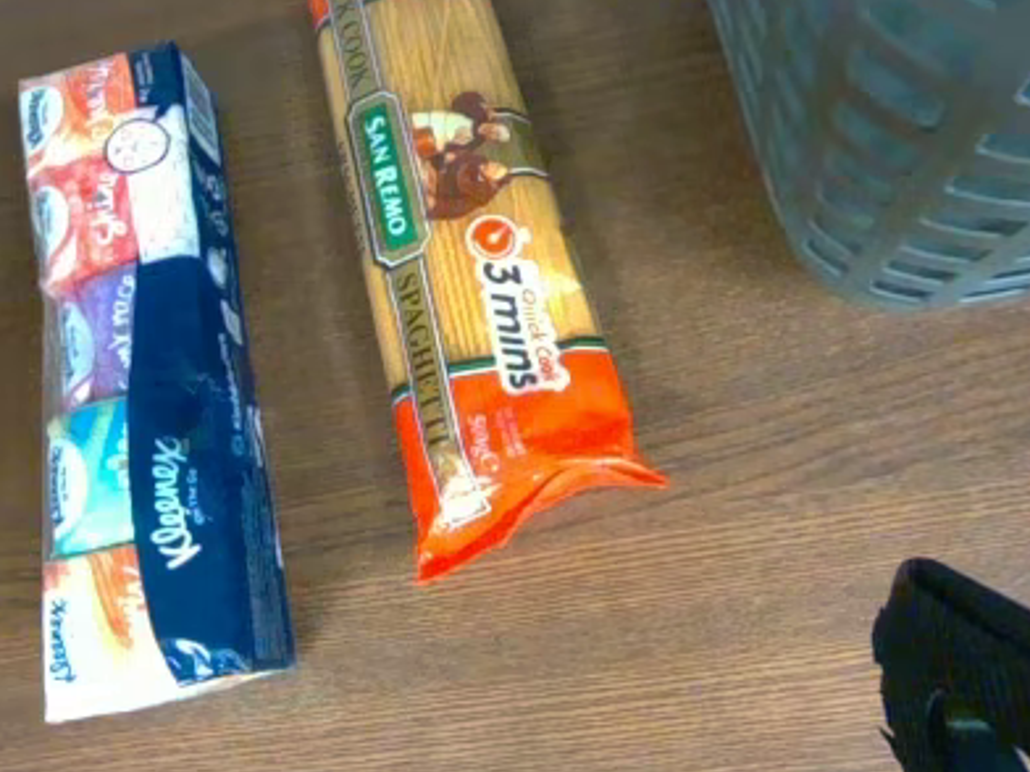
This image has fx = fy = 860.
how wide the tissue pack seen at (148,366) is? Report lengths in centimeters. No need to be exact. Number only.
8
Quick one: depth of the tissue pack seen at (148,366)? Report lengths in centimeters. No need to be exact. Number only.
31
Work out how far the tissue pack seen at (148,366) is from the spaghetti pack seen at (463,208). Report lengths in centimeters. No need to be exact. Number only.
13
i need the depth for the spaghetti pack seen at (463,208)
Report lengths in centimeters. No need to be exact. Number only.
33
